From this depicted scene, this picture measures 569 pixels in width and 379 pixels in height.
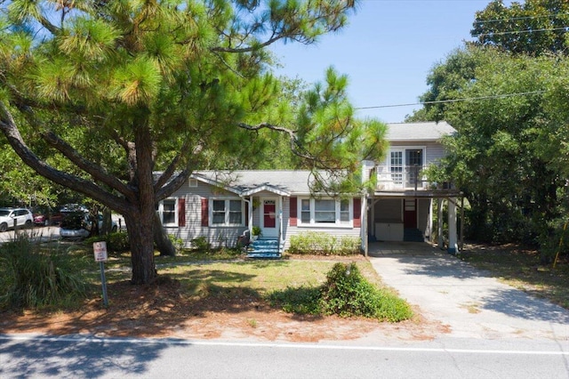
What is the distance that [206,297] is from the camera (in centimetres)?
962

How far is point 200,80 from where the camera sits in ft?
24.4

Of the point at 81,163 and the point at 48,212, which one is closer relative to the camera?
the point at 81,163

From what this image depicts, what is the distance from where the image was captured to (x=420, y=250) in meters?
19.4

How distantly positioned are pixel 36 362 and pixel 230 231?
14474 mm

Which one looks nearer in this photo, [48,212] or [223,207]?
[223,207]

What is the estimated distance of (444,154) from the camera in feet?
63.8

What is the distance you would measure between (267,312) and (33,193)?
37.7 feet

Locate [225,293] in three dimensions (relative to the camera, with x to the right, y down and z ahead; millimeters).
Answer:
(-1428, 2501, 10109)

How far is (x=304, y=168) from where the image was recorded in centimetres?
919

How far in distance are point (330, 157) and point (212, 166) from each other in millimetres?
4868

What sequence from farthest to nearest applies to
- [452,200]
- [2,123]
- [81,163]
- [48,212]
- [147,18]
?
[48,212], [452,200], [81,163], [2,123], [147,18]

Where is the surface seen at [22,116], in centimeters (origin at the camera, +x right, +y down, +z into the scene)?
(-497, -138, 795)

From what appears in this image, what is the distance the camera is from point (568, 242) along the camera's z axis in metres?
14.5

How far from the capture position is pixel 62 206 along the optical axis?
78.4 ft

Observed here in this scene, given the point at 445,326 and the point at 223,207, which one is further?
the point at 223,207

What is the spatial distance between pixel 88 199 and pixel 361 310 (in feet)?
49.5

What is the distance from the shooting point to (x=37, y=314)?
8180 millimetres

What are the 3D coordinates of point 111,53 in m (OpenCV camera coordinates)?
(-2.48, -1.94, 6.00)

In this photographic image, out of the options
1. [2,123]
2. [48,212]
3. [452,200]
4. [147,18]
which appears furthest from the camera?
[48,212]

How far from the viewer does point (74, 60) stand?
18.3 ft

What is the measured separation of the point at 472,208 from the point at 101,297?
821 inches

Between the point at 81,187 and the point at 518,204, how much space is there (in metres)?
16.7
